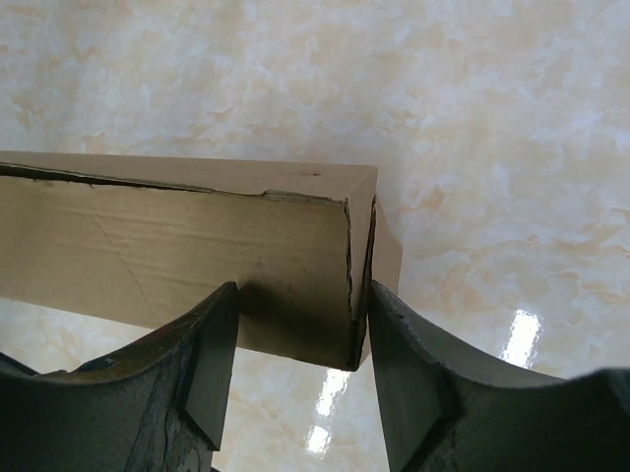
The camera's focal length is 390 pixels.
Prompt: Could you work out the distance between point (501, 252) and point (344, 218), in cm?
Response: My estimate is 20.6 centimeters.

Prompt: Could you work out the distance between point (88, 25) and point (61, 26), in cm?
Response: My estimate is 3.9 centimeters.

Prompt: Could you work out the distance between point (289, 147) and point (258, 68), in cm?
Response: My estimate is 8.8 centimeters.

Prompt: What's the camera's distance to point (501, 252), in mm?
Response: It's about 292 millimeters away.

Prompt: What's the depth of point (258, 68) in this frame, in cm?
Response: Roughly 36.6 centimeters.

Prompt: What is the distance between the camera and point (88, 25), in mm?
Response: It's roughly 429 millimeters from the lens.

